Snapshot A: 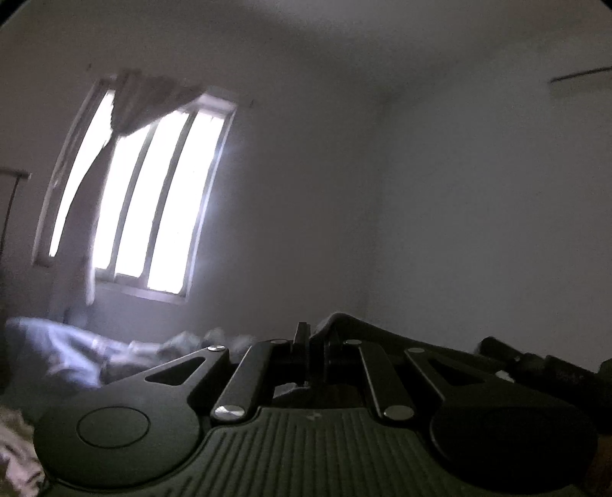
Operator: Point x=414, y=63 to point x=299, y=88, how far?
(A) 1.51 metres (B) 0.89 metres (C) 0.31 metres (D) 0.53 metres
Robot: B
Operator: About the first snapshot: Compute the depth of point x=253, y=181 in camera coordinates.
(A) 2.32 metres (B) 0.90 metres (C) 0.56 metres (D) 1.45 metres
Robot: D
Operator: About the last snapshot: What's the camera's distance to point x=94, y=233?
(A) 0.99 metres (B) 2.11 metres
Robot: A
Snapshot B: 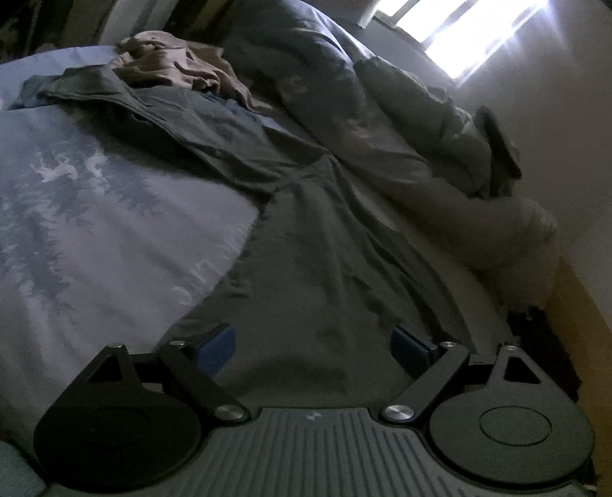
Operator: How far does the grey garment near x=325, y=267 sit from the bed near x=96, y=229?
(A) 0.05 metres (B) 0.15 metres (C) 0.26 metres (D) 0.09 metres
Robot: C
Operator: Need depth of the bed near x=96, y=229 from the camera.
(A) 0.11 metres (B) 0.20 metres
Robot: B
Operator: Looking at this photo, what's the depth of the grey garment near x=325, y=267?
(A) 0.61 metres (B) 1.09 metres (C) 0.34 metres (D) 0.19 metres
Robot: C
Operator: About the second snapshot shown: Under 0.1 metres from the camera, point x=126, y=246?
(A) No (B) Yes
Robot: A
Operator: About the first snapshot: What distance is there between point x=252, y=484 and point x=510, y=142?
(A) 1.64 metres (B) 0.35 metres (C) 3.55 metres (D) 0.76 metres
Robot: A
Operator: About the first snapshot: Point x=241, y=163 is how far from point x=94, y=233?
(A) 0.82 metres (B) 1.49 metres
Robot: A
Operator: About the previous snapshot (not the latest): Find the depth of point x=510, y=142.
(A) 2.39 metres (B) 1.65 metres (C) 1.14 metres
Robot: C
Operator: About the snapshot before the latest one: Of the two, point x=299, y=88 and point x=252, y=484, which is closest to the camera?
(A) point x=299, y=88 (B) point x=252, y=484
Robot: B
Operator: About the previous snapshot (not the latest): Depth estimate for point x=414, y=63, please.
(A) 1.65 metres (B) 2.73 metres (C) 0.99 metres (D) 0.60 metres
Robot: A
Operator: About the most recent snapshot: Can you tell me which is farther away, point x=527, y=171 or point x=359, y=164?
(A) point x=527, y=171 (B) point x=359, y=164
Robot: A
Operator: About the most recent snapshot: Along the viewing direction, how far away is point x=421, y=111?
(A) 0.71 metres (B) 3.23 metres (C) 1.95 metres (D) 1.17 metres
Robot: A
